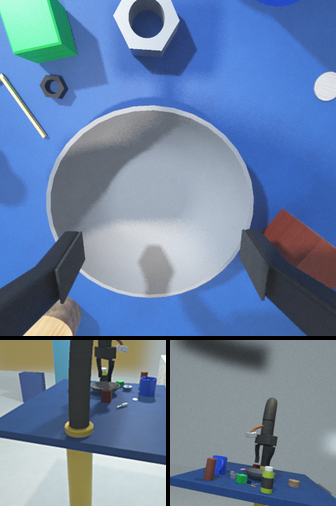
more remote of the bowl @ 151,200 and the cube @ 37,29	The bowl.
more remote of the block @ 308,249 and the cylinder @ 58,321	The cylinder.
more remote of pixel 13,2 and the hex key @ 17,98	The hex key @ 17,98.
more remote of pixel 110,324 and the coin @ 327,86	Pixel 110,324.
